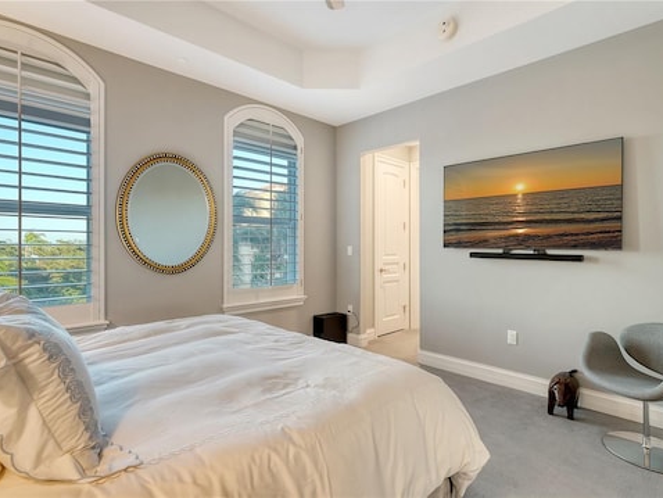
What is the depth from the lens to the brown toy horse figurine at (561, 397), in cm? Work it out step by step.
Edge pixels: (574, 369), (569, 419)
Actual span parallel to the image plane: about 36.1 cm
Span in pixels = sqrt((574 - 569)^2 + (419 - 369)^2) = 50 px
Focal length: about 370 px
Depth = focal length * actual span / span in pixels = 370 * 36.1 / 50 = 267.1 cm
